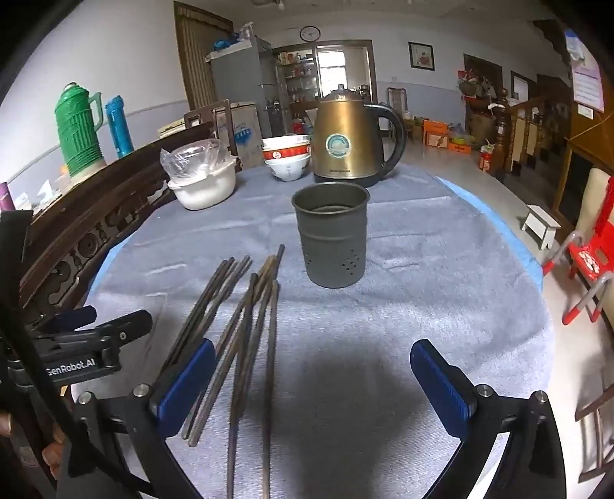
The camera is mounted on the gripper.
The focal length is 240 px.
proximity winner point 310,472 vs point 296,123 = Point 310,472
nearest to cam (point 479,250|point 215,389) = Point 215,389
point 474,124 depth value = 298.3 centimetres
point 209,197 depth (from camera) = 49.6 centimetres
